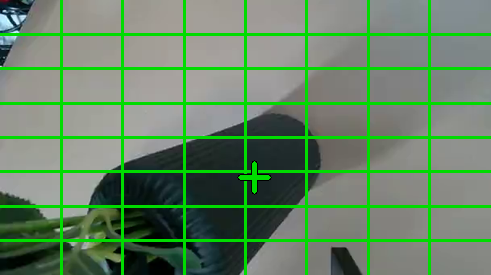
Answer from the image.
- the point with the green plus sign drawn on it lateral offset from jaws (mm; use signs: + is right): 5
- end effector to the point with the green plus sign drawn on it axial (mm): 43
